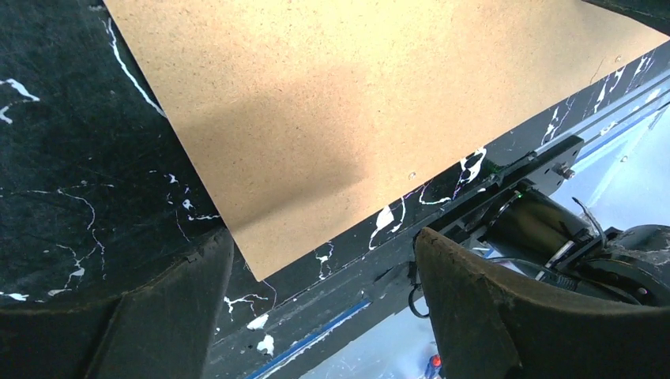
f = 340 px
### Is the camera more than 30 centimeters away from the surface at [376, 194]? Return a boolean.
False

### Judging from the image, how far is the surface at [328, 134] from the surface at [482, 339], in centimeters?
9.5 centimeters.

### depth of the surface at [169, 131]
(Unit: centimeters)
11.0 centimeters.

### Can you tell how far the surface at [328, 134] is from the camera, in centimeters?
14.6 centimeters.

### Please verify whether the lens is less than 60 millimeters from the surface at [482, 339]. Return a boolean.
False

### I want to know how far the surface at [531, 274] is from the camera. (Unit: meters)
0.266 meters.

